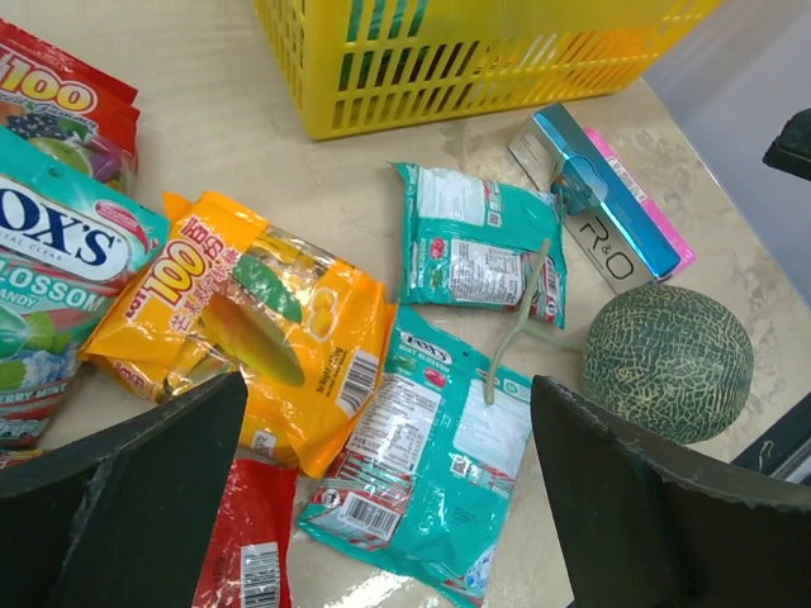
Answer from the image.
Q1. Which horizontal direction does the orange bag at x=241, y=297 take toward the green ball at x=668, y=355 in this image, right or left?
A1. right

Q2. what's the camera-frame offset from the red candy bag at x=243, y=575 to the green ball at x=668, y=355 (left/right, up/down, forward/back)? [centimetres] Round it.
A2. right: 25, up: 11, forward: 7

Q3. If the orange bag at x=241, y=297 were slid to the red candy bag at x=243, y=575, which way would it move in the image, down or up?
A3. down

